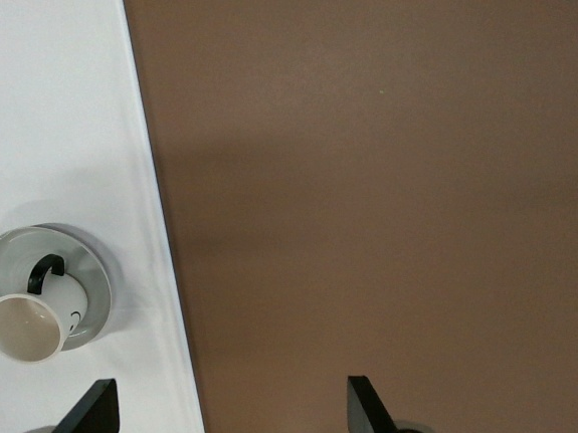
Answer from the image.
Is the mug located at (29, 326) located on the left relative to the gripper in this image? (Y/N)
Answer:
Y.
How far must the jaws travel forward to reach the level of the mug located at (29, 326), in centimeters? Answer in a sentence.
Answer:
Looking down the gripper's axis, the fingertips are behind the mug located at (29, 326) by 32.3 cm.
